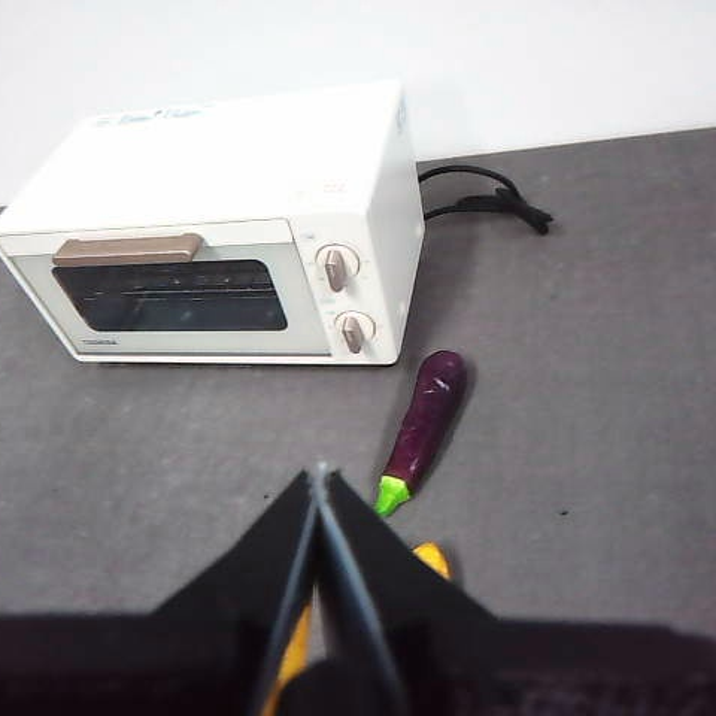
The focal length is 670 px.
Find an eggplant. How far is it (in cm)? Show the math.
Pixel: (442, 373)
Opposite edges: (400, 427), (440, 442)
Size in pixels = √((440 − 400)² + (442 − 427)²) = 43 px
Actual size ≈ 3.7 cm
Depth = focal length × actual size / size in pixels = 670 × 3.7 / 43 = 57.7 cm
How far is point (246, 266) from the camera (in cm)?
58.1
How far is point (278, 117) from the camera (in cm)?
64.3
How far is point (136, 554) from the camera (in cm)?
58.2
